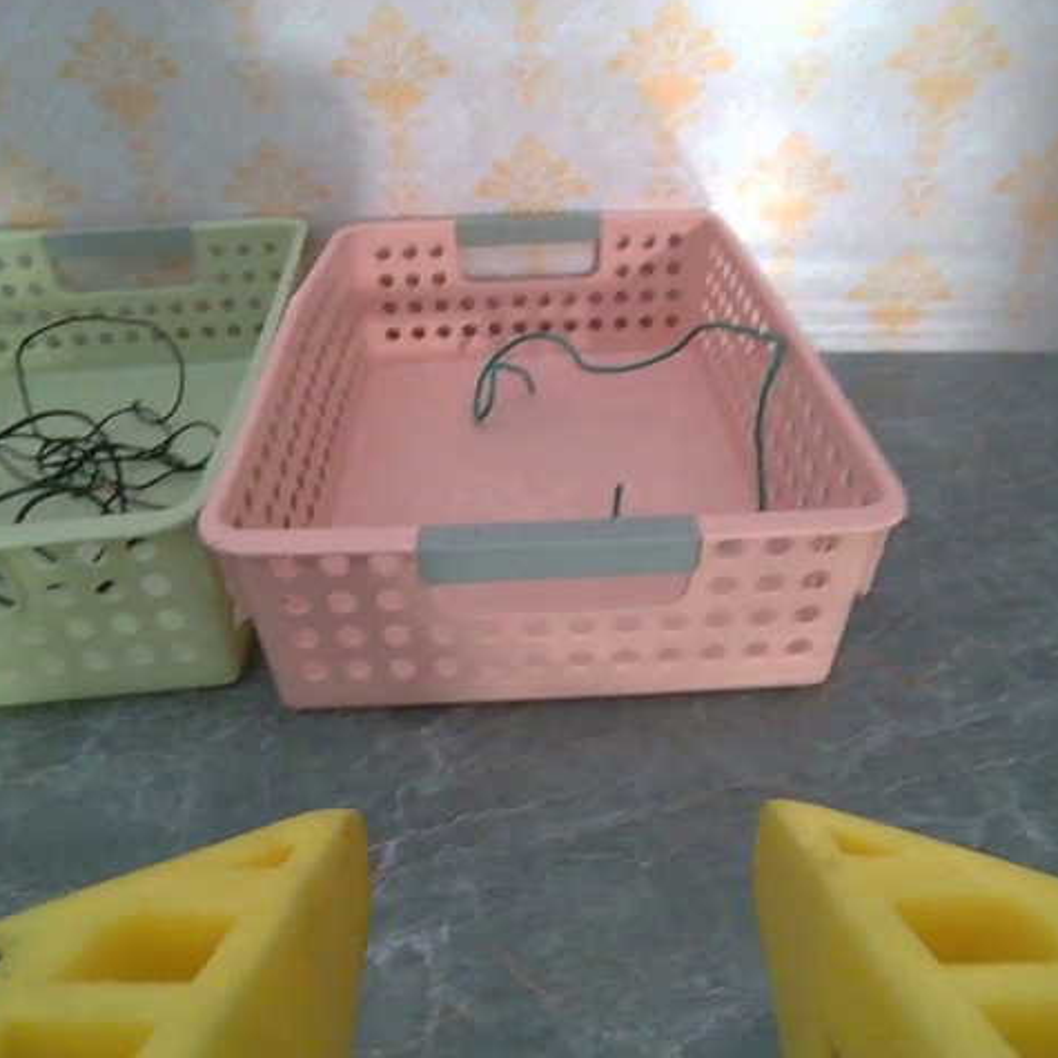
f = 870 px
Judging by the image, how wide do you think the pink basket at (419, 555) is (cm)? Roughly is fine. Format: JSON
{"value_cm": 21}
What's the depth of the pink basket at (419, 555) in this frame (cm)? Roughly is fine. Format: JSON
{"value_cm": 24}
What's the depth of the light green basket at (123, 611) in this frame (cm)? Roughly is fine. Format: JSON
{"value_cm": 28}
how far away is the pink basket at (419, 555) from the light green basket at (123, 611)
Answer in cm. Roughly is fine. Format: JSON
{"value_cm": 11}
